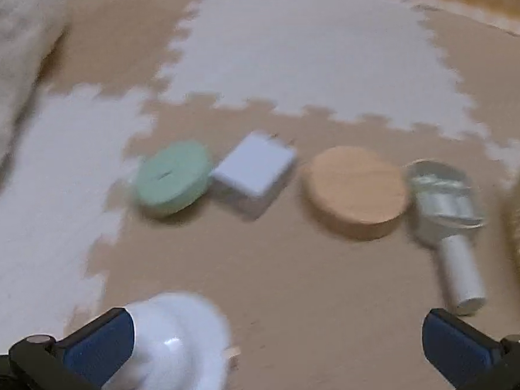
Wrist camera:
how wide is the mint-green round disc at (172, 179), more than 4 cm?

Yes

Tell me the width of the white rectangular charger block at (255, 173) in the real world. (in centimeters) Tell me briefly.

4 cm wide.

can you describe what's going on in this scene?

a few small objects are laid out in a loose row on a floor of tan and white interlocking mats. there's a round white thing near the bottom left, and some fuzzy fabric at the top left edge. two dark blue gripper pads poke in from the bottom corners.

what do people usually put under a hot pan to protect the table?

a trivet or heat mat

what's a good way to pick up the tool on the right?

grip it around its handle

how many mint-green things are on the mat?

there's just one mint-green thing on the mat.

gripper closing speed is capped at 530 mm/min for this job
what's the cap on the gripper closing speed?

the closing speed is capped at 530 mm/min.

